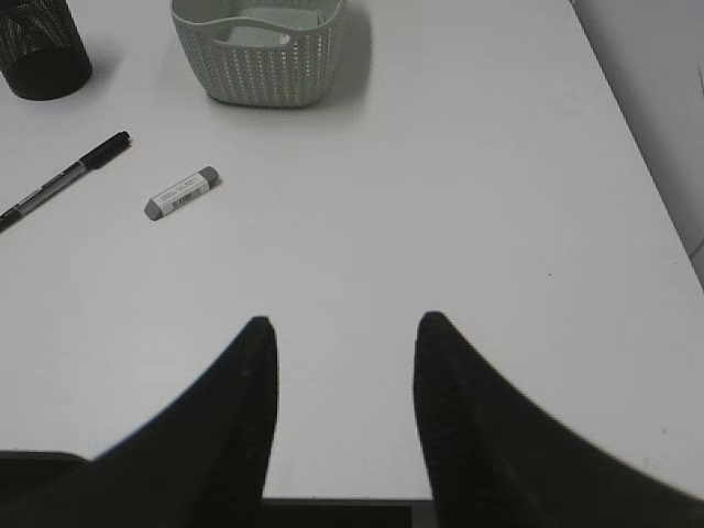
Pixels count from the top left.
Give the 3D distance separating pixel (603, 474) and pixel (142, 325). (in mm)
359
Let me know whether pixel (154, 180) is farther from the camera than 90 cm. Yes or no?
no
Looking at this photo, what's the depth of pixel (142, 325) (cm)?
37.6
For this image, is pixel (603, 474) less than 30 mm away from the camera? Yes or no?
no
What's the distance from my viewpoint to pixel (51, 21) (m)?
0.477
